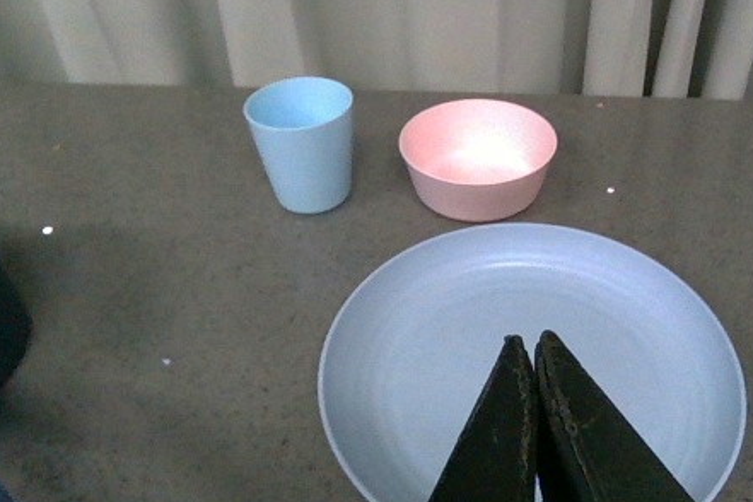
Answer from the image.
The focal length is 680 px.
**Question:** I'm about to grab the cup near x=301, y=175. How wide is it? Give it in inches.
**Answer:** 2.6 inches wide.

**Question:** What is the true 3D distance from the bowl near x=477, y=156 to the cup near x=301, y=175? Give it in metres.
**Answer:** 0.153 metres

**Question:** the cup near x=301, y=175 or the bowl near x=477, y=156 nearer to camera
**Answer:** That's the cup.

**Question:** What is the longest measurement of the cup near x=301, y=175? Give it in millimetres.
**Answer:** Somewhere around 103 millimetres.

